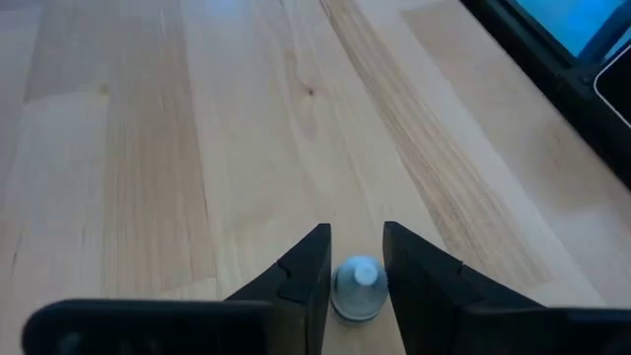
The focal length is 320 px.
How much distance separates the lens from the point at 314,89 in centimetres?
17.3

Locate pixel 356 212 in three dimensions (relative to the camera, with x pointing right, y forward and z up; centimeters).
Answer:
(1.6, 13.8, -1.4)

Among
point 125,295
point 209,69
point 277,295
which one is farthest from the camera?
point 209,69

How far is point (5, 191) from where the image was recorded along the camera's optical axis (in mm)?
148

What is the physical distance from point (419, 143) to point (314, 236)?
0.087 m

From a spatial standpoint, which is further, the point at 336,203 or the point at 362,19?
the point at 362,19

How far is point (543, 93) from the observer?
0.170 m

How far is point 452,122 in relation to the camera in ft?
0.524

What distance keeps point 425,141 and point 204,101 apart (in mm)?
117

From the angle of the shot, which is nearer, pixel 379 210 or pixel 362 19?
pixel 379 210

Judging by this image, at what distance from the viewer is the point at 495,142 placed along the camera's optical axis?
153mm

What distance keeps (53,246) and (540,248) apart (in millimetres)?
203

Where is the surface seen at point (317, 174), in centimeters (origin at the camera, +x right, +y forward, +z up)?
(0.0, 14.8, 0.3)

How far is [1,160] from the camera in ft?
0.515

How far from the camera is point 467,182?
0.470 feet

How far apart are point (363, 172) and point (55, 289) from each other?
5.33 inches

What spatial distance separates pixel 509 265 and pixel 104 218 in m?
0.172

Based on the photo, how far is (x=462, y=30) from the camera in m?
0.194

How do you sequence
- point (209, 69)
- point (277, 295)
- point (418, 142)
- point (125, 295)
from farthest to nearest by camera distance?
point (209, 69), point (418, 142), point (125, 295), point (277, 295)

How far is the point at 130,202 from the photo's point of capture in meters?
0.143

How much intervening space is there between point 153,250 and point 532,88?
0.668 ft

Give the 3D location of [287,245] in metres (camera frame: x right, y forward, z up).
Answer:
(-0.013, 0.132, -0.026)

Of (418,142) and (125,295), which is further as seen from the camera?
(418,142)
